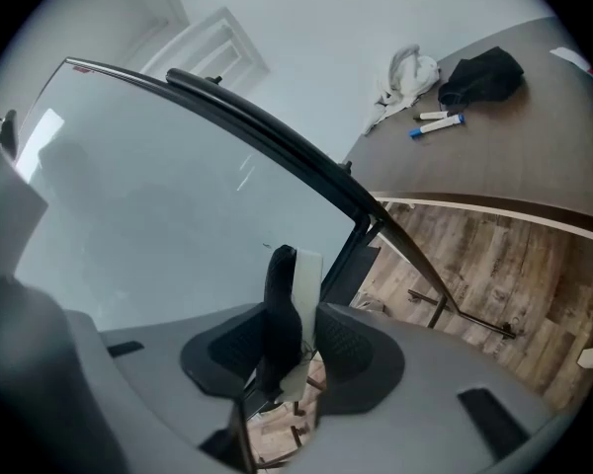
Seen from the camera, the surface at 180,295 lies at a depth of 13.9 cm.
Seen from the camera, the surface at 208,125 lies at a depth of 12.5 cm.
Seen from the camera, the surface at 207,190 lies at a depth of 13.6 cm.
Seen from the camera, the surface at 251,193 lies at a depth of 14.9 cm.
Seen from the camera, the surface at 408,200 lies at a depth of 27.1 cm.
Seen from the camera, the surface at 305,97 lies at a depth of 89.9 cm.
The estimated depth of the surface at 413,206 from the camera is 102.1 cm.
